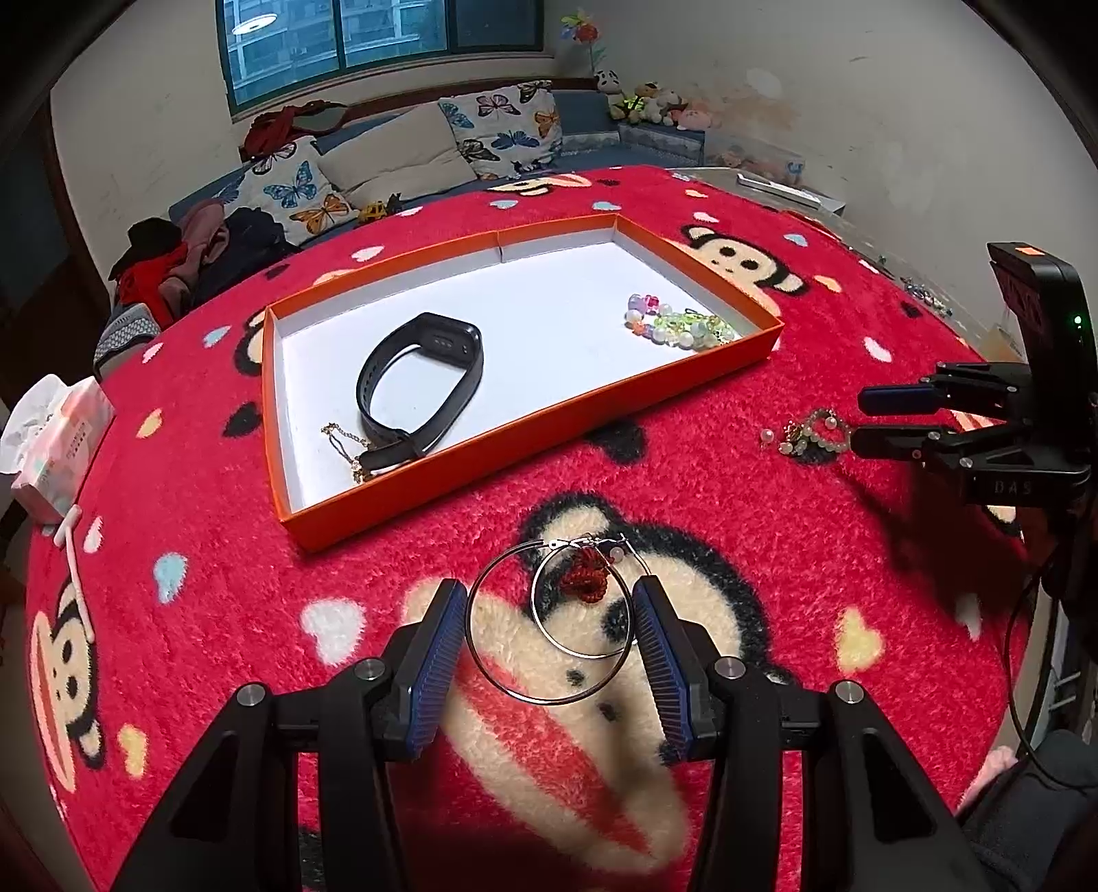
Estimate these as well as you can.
Q: What's nearer the camera in this picture, the red fuzzy blanket at pixel x=817, y=565 or the black wristband at pixel x=444, y=339?
[A] the black wristband
[B] the red fuzzy blanket
A: B
Q: Find the distance between the little red knot charm at pixel x=585, y=580 and the camera.
[A] 6 cm
[B] 9 cm
[C] 15 cm
A: C
Q: I'm wondering how far the little red knot charm at pixel x=585, y=580 is from the red fuzzy blanket at pixel x=817, y=565.
[A] 11 cm
[B] 2 cm
[C] 3 cm
[D] 6 cm
A: A
